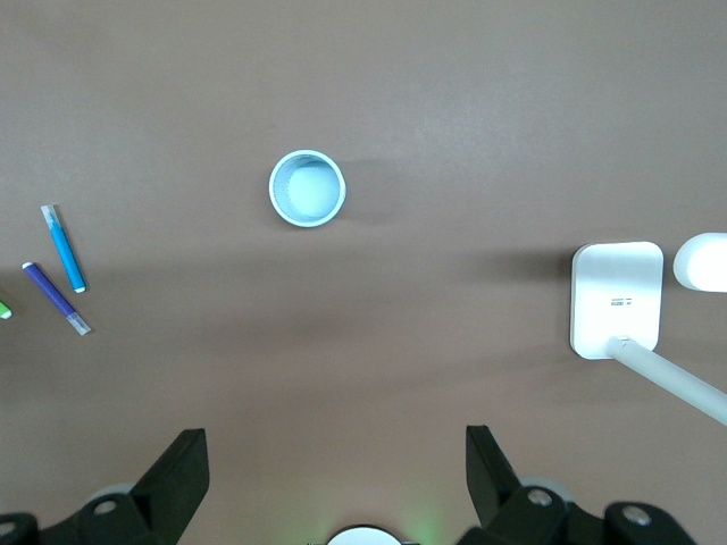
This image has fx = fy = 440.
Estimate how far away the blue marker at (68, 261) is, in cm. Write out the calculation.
Real size ~ 13.3 cm
Edges: (46, 205), (81, 292)
Apparent size = sqrt((81 - 46)**2 + (292 - 205)**2) = 94 px
Distance = focal length * real size / apparent size = 440 * 13.3 / 94 = 62.3 cm
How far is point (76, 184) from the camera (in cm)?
62.5
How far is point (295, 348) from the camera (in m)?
0.66
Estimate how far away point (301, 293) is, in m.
0.65
